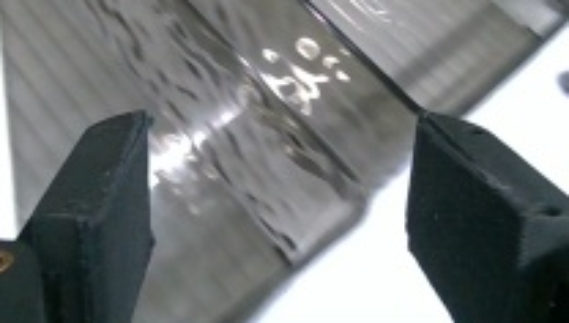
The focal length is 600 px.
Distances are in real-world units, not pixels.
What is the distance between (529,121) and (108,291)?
266mm

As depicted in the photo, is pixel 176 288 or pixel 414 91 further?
pixel 414 91

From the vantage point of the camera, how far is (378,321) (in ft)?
0.788

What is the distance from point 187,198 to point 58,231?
170 mm

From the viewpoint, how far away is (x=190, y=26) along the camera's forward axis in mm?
197

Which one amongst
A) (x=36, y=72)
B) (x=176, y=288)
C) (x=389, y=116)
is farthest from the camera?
(x=36, y=72)

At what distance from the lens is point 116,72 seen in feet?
0.832

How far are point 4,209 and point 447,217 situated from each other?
184mm

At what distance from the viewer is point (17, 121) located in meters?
0.234

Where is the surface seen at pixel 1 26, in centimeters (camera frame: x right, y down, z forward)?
(-12.5, -6.0, 24.9)

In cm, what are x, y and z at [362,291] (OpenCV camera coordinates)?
(3.0, 5.1, 24.3)

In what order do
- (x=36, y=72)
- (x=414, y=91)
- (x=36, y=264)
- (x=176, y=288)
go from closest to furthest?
(x=36, y=264)
(x=176, y=288)
(x=36, y=72)
(x=414, y=91)

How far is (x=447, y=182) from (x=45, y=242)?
57 mm

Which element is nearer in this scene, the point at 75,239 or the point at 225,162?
the point at 75,239

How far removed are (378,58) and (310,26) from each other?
0.097 m

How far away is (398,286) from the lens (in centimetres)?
24.8

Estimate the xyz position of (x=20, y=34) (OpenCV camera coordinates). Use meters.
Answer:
(-0.117, -0.056, 0.250)

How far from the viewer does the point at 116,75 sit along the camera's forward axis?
9.95 inches

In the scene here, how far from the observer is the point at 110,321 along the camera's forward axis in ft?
0.249

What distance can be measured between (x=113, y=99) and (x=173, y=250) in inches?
2.77

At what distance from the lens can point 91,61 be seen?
253 millimetres

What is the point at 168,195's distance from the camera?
0.776 feet

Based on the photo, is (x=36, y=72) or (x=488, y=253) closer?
(x=488, y=253)
